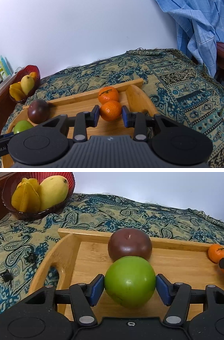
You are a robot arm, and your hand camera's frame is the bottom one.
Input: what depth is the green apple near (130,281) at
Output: 12.5 cm
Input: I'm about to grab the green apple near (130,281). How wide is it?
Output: 5.0 cm
